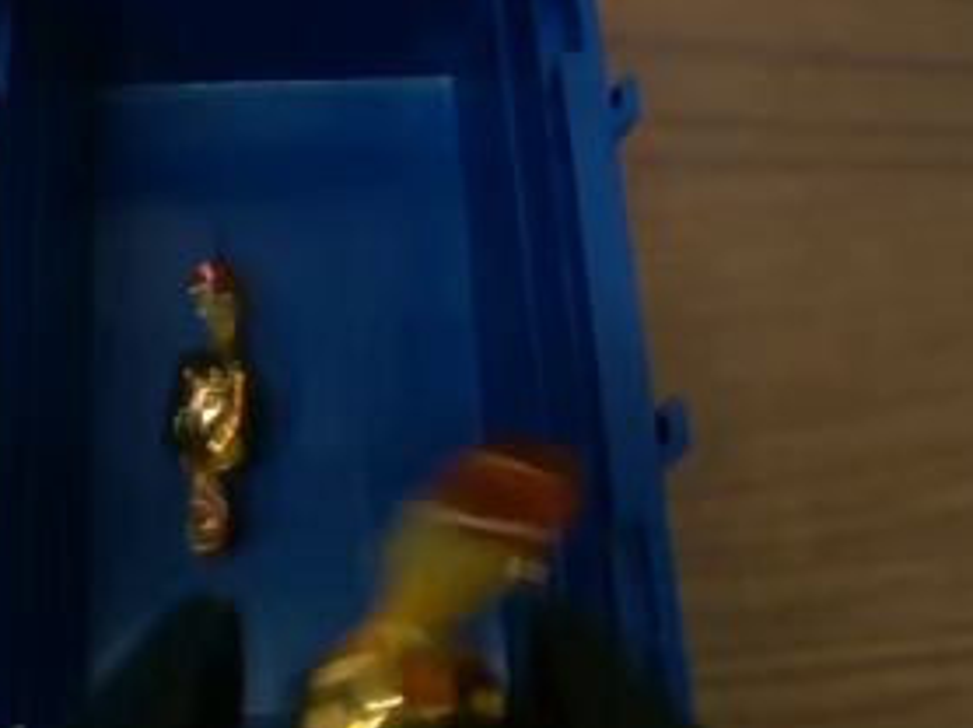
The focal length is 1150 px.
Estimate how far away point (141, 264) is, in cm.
23.8
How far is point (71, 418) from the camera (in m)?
0.208
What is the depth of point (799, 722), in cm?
22.5
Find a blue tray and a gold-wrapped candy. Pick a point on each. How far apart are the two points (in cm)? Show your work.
Blue tray: at (274, 75), depth ≈ 25.3 cm
Gold-wrapped candy: at (211, 372), depth ≈ 22.2 cm
Gap in the image plane ≈ 6.3 cm
Depth gap = 25.3 − 22.2 = 3.1 cm
Straight-line distance = √(gap in the image plane² + depth gap²) = √(6.3² + 3.1²) = 7.0 cm
